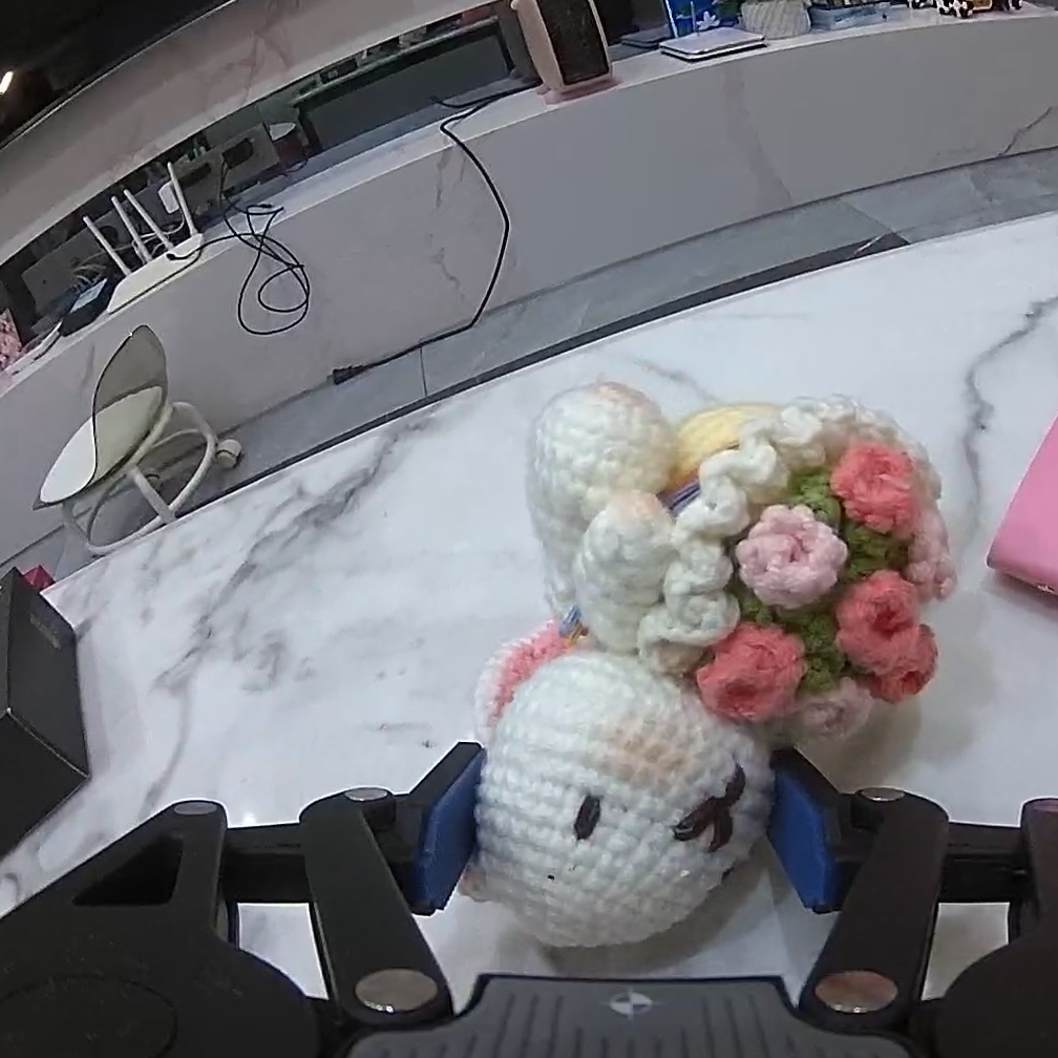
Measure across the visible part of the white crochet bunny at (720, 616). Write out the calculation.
Physical size ≈ 9.0 cm
Endpoints: (653, 933), (765, 406)
Size in the image = √((765 − 653)² + (933 − 406)²) = 539 px
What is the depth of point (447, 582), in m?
0.246
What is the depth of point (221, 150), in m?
1.126
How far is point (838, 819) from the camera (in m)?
0.106
